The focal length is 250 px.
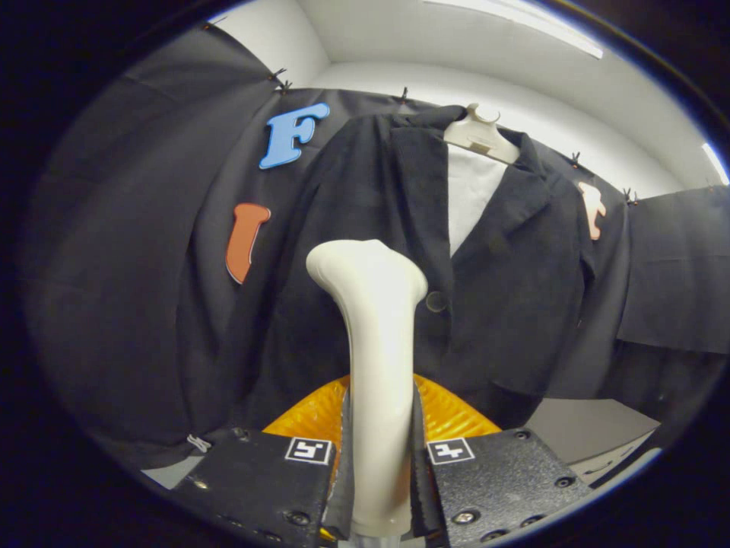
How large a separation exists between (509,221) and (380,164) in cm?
16.8

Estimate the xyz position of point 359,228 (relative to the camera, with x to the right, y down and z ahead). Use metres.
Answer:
(-0.006, -0.053, 0.247)

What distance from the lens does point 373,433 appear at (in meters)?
0.086

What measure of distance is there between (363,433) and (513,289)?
0.224 m

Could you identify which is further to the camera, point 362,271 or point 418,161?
point 418,161

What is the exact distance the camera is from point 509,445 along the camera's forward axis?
0.050m

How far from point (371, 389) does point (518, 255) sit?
0.229 meters

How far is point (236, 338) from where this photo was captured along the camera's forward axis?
26.1cm

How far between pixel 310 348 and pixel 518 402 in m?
0.251

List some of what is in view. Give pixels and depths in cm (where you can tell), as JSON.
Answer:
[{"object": "single dark button", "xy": [436, 301], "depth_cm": 22.9}, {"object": "light-coloured hanger", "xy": [480, 135]}, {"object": "dark suit jacket", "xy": [516, 282], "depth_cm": 23.0}, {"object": "white ceiling", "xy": [471, 46]}, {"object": "garment steamer", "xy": [375, 365], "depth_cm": 10.9}, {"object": "white garment", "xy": [468, 199], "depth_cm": 25.9}]

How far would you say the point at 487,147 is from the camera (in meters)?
0.277

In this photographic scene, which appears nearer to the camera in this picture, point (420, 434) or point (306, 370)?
point (420, 434)

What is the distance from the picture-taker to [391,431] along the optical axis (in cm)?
8.7

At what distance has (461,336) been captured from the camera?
226mm

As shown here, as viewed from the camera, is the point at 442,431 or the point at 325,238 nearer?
the point at 442,431

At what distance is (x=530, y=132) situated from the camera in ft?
2.266

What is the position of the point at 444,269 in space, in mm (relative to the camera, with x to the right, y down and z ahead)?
(77, -5, 229)

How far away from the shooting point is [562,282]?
229 mm
